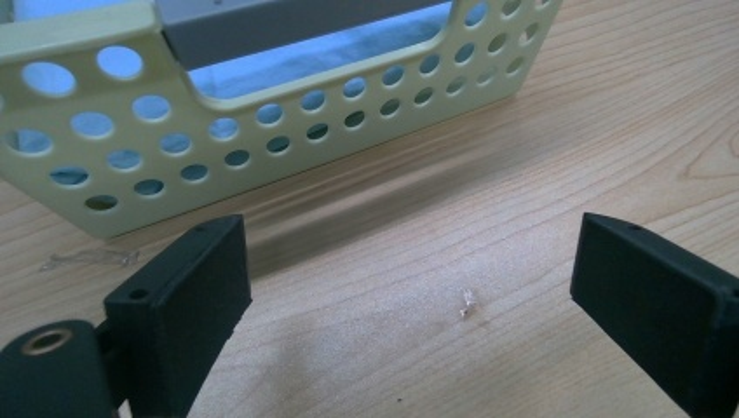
**camera to point x=497, y=201 distance pls
Reply in plain English.**
153 millimetres or so.

**Checking: how far is point x=274, y=112 from point x=389, y=112? Reply in plain English.**
~48 millimetres

**From the camera, how far is point x=274, y=112? Reply in plain English.**
Approximately 124 millimetres.

**Of point x=54, y=194 and point x=389, y=112, which has the smaller depth? Reply in plain English.**
The nearer one is point x=54, y=194.

